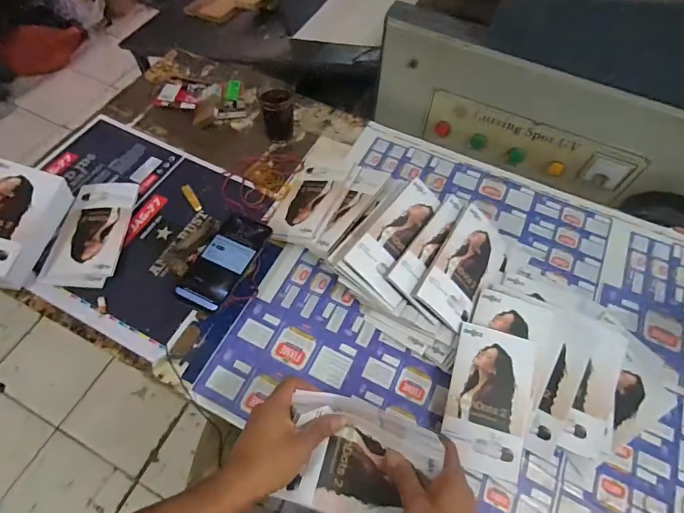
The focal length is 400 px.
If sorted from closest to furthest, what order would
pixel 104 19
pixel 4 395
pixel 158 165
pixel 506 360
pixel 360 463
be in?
pixel 360 463
pixel 506 360
pixel 158 165
pixel 4 395
pixel 104 19

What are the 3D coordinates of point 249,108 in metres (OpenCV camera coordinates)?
(-0.186, -0.297, 0.816)

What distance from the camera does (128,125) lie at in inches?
31.26

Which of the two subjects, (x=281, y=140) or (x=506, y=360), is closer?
(x=506, y=360)

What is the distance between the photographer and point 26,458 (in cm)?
116.3

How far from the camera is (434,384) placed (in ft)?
1.859

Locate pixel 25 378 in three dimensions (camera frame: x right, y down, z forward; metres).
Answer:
(-0.999, 0.385, 1.279)

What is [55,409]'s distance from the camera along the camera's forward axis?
1.229 meters

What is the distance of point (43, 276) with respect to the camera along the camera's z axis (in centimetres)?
62.4

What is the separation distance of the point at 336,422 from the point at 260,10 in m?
1.154

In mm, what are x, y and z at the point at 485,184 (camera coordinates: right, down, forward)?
(263, -132, 745)

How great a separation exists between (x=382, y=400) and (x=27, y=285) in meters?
0.559

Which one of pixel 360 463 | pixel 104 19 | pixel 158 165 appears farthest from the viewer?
pixel 104 19

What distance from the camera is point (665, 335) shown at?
24.24 inches

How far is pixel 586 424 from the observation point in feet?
1.721

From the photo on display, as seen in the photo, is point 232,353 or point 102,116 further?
point 102,116

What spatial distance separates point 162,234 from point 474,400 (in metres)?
0.541

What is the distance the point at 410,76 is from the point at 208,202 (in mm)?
442

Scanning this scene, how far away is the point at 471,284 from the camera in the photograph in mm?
584

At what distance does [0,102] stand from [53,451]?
1.644 metres

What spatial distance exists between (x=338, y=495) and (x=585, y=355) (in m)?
0.375

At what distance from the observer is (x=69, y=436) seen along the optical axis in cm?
119.6

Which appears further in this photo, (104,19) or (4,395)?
(104,19)
